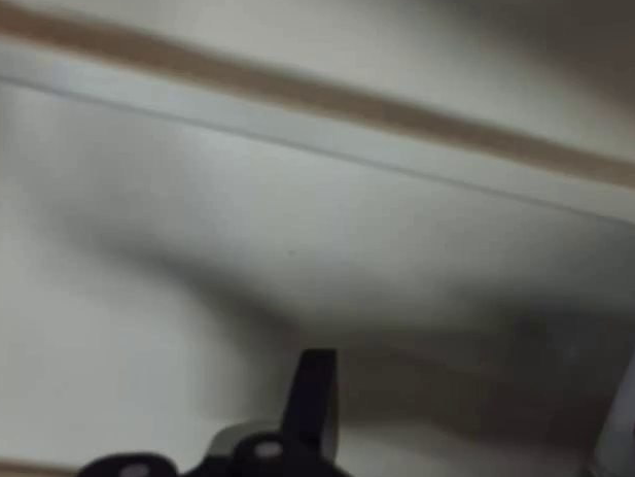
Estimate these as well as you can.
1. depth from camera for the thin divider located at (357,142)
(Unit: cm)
13.5 centimeters.
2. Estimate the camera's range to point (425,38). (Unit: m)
Depth: 0.146 meters.
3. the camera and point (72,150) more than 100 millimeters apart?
Yep.
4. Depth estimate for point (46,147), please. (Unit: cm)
Maybe 14.5 centimeters.
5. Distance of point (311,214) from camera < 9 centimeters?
Nope.
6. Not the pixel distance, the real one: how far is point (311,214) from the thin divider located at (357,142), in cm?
Roughly 2.3 centimeters.
